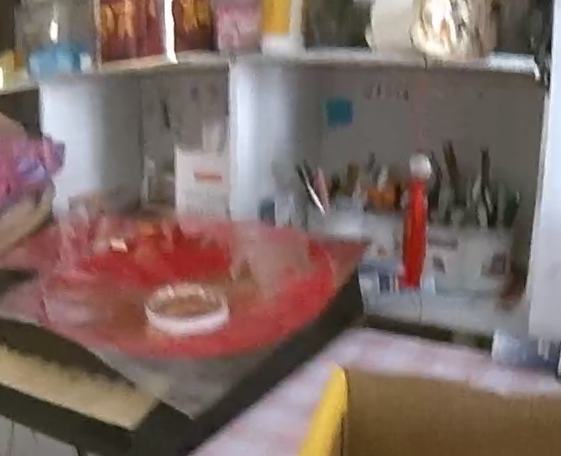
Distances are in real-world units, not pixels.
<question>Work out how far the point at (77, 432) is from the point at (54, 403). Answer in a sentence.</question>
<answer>The point at (54, 403) lies at a distance from the point at (77, 432) of about 3.6 cm.</answer>
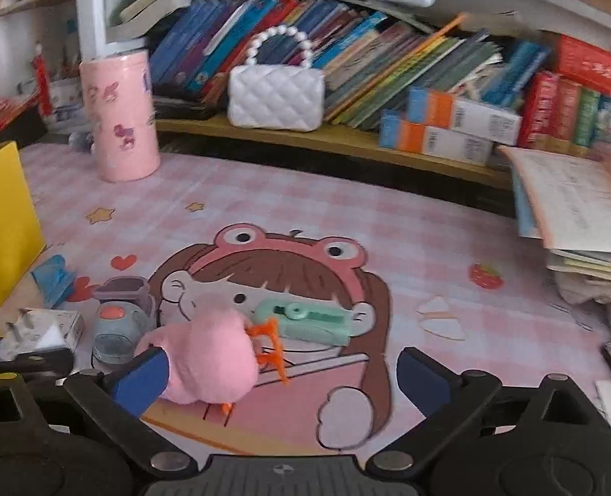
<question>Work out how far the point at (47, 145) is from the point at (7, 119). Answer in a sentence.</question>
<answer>The point at (7, 119) lies at a distance from the point at (47, 145) of about 10.8 cm.</answer>
